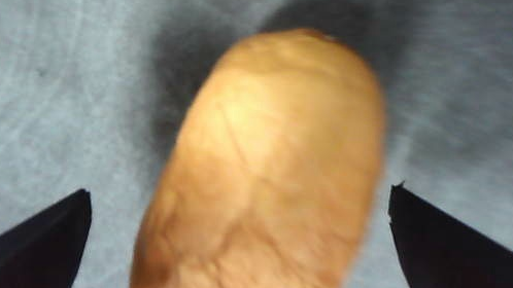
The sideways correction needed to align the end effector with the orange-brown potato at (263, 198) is 4 millimetres right.
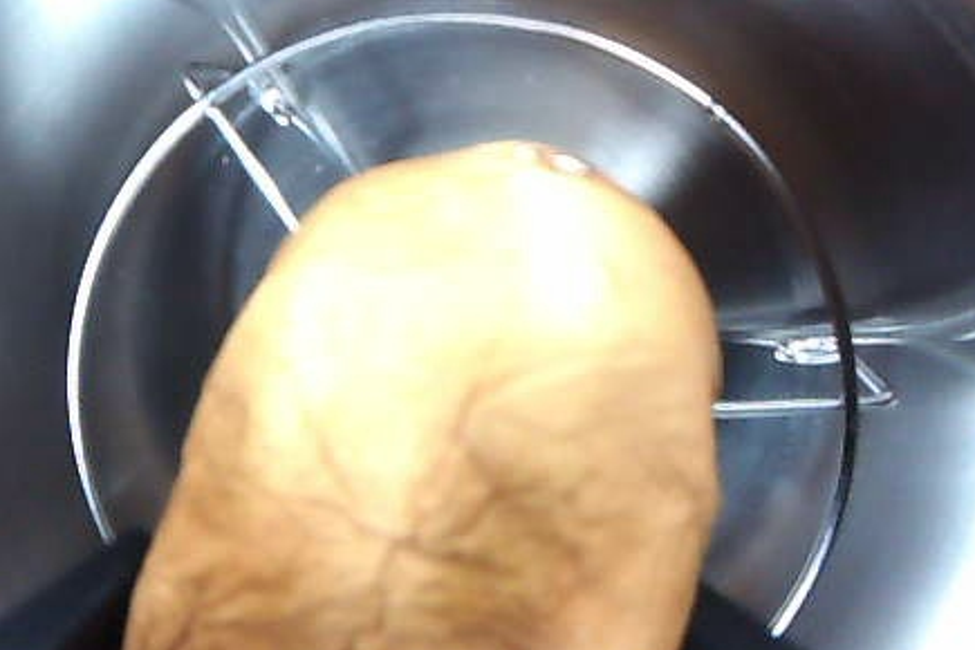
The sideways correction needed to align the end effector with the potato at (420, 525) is 3 millimetres right.
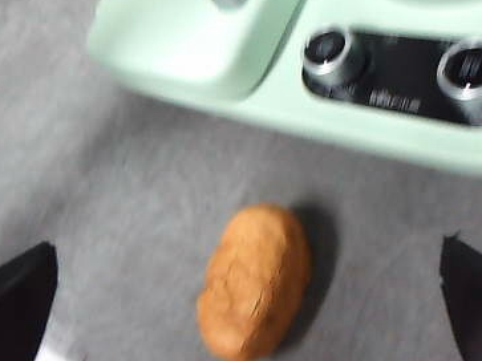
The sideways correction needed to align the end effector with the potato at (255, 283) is 3 millimetres right.
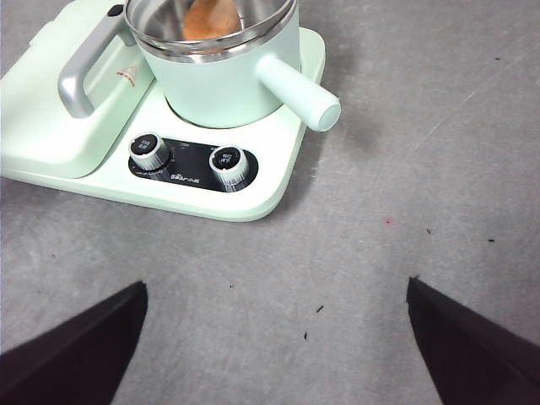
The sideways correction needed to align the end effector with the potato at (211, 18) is 61 millimetres left.
